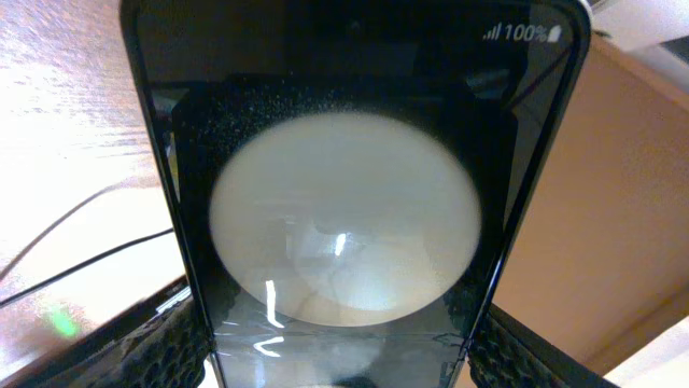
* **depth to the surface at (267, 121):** 6.5 cm
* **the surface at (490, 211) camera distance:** 7.3 cm
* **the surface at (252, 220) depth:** 7.5 cm
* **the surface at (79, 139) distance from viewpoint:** 22.1 cm
